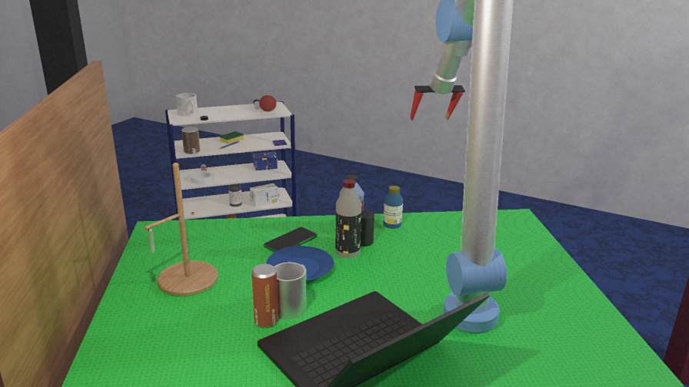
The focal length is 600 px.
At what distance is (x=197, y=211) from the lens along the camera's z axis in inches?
113.67

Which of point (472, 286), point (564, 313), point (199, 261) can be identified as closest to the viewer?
point (472, 286)

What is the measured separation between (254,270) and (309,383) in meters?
0.266

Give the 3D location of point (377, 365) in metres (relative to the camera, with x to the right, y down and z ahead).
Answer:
(0.059, 0.312, 1.079)

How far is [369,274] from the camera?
1499mm

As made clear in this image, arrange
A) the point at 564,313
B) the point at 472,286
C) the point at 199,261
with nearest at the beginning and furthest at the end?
the point at 472,286
the point at 564,313
the point at 199,261

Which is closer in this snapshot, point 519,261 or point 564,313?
point 564,313

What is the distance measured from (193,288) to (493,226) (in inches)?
27.66

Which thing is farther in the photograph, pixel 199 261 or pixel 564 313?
pixel 199 261

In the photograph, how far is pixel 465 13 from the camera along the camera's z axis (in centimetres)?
123.5

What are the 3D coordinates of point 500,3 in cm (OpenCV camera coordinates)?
(28.4, -34.7, 108.8)

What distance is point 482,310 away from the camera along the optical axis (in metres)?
1.300

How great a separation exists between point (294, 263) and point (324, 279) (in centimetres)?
15.0

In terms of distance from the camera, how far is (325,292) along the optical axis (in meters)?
1.421

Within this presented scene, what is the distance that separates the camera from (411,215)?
1.805m

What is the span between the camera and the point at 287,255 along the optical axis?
5.112 feet

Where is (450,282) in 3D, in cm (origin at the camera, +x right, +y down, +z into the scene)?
(23.2, 19.5, 130.9)

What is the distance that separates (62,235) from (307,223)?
694 millimetres

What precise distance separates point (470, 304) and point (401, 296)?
13.55 inches

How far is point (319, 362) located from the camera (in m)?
1.177

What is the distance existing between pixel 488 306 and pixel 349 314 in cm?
30.9

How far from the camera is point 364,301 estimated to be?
137.1 centimetres

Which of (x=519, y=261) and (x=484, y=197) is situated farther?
(x=519, y=261)
